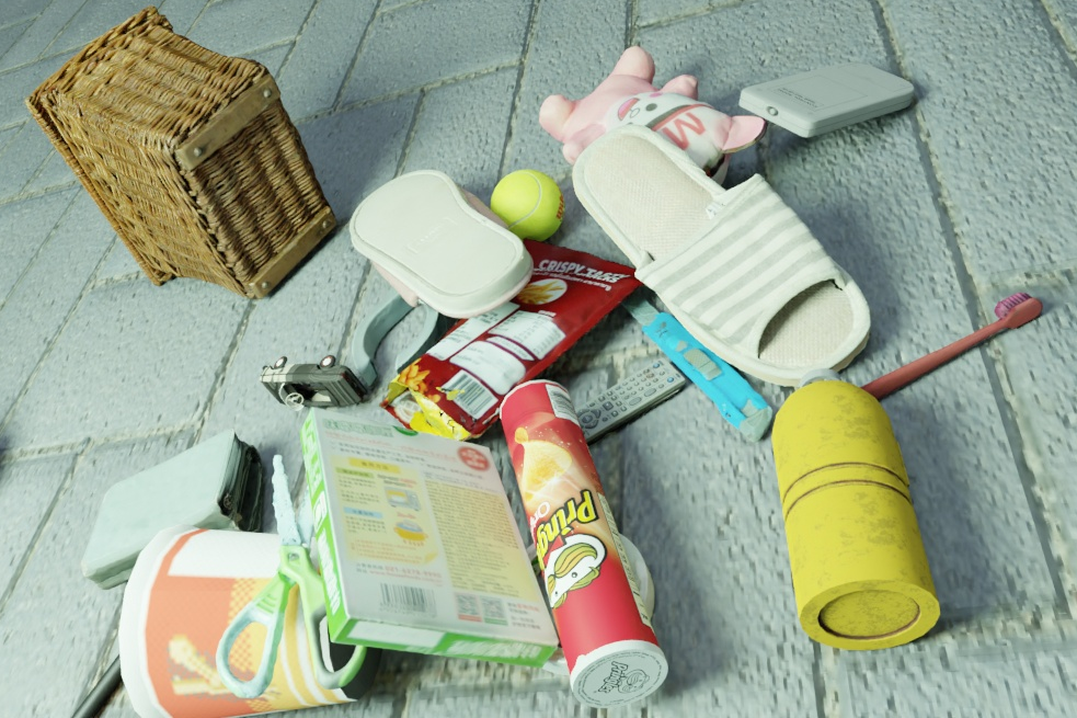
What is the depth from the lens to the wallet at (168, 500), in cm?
77.1
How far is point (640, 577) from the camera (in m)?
0.602
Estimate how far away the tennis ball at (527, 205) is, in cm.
88.2
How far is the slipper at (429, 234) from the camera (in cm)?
84.5
